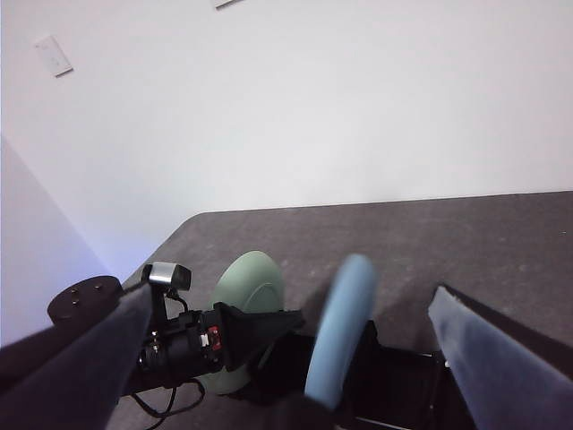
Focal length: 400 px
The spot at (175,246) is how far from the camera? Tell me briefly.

Around 1067 millimetres.

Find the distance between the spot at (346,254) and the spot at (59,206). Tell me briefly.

Roughly 1182 millimetres in a straight line.

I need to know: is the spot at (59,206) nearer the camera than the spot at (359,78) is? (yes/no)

no

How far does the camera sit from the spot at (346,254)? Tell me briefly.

793 millimetres, roughly.

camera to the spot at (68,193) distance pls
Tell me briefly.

About 1401 millimetres from the camera.

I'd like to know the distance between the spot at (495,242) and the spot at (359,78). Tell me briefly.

That's roughly 383 millimetres.

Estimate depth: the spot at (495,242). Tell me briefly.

Around 679 millimetres.

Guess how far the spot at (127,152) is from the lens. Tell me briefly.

Around 1158 millimetres.

